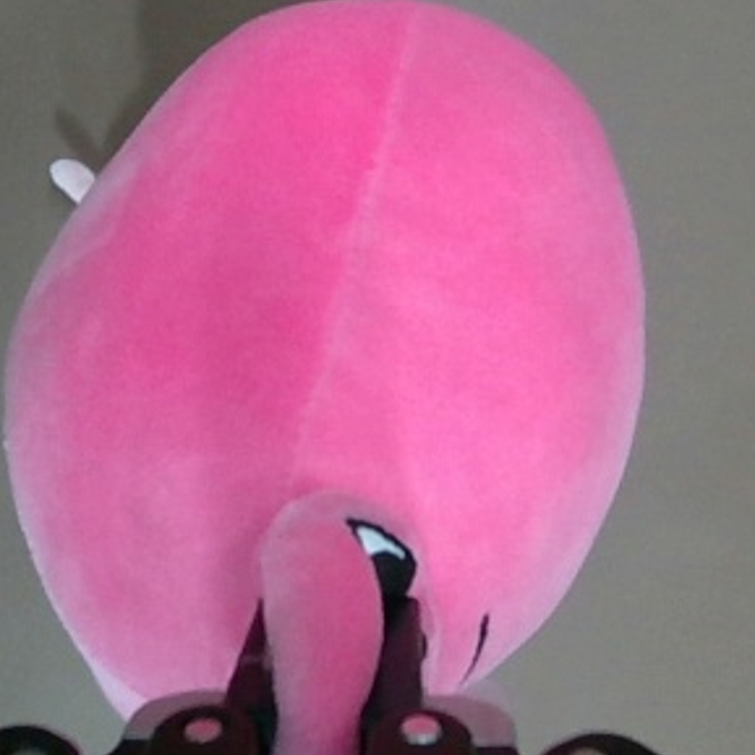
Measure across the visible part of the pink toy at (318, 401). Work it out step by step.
True span ≈ 14.3 cm
Endpoints: (121, 708), (540, 58)
Apparent span = √((540 - 121)² + (708 - 58)²) = 773 px
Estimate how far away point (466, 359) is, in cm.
16.5
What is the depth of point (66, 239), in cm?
18.7
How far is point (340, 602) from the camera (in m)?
0.133
